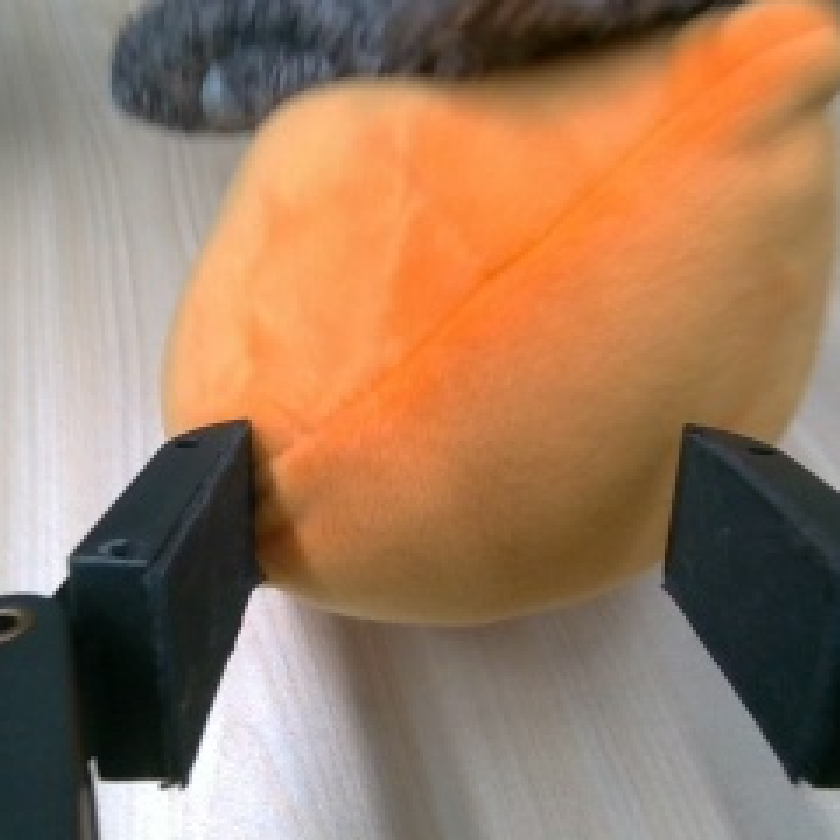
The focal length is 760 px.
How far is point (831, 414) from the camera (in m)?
0.205
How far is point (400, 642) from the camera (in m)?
0.175
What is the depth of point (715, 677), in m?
0.167
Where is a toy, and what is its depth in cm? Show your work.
Location: (505, 334)
Opposite edges: (479, 87), (582, 598)
Apparent size = √((582 − 479)² + (598 − 87)²) = 521 px
Real size ≈ 7.4 cm
Depth = focal length × real size / apparent size = 760 × 7.4 / 521 = 10.8 cm
